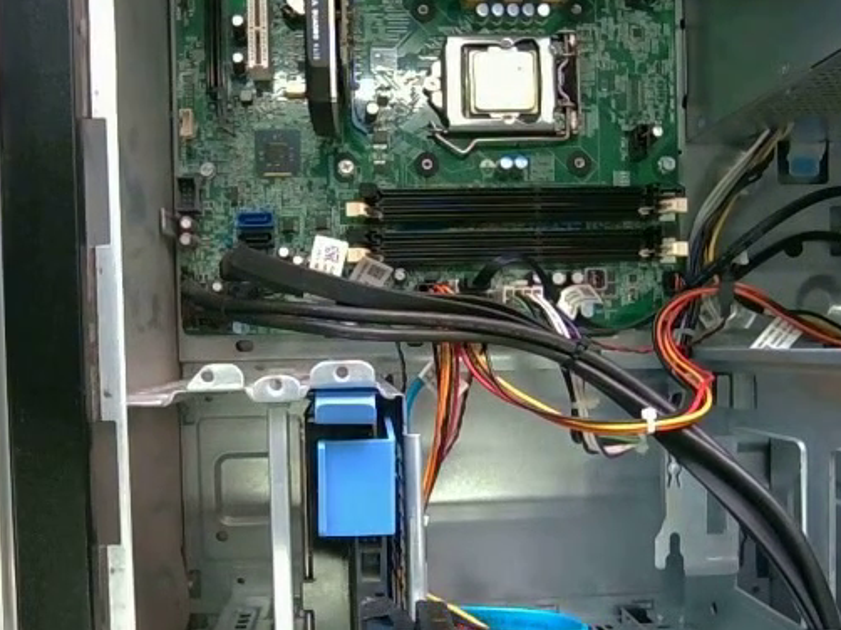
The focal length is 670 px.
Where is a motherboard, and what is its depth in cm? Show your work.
Location: (409, 121)
Edges: (178, 139), (679, 139)
Apparent span = 679 - 178 = 501 px
True span ~ 24.3 cm
Distance from the camera = focal length * true span / apparent span = 670 * 24.3 / 501 = 32.5 cm
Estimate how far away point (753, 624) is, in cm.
27.7
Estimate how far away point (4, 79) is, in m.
0.157
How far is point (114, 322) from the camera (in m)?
0.166
